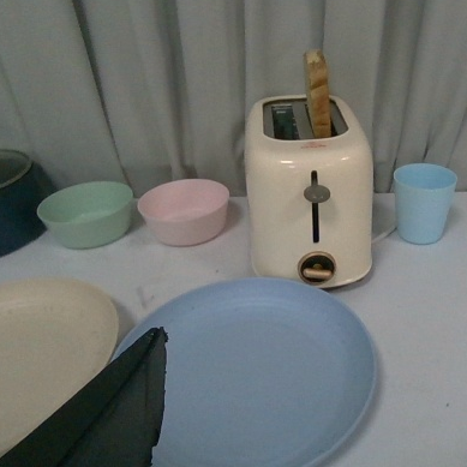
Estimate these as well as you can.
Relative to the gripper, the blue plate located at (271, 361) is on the left.
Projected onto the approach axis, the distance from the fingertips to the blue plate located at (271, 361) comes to 24.5 centimetres.
